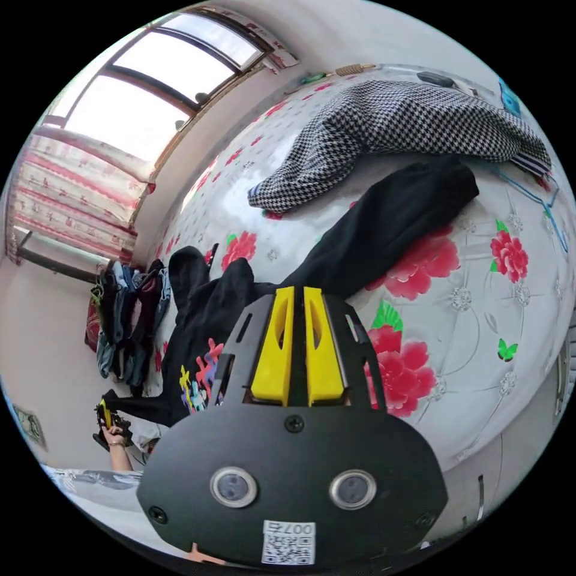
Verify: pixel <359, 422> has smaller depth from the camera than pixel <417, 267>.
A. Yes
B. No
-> A. Yes
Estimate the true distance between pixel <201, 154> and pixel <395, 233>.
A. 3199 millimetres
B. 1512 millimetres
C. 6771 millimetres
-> B. 1512 millimetres
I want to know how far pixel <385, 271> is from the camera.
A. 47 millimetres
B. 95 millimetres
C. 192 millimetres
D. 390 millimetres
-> C. 192 millimetres
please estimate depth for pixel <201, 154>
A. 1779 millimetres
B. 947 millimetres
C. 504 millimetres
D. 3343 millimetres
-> B. 947 millimetres
